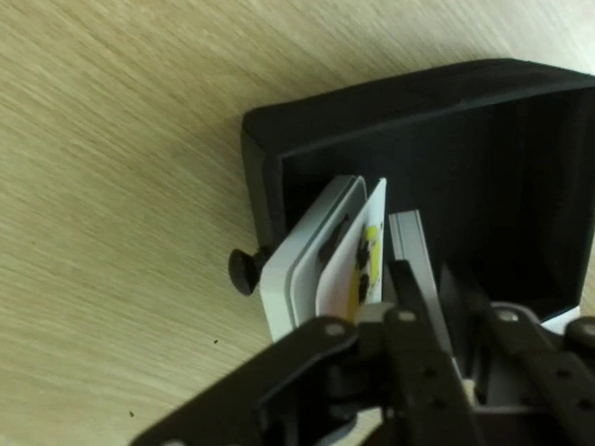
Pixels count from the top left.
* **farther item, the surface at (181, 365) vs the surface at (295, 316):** The surface at (181, 365)
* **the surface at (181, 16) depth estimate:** 23.1 centimetres
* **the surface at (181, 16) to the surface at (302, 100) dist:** 6.6 centimetres
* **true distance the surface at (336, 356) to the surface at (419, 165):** 19.8 centimetres
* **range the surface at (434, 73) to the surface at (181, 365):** 22.0 centimetres
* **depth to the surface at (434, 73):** 26.1 centimetres
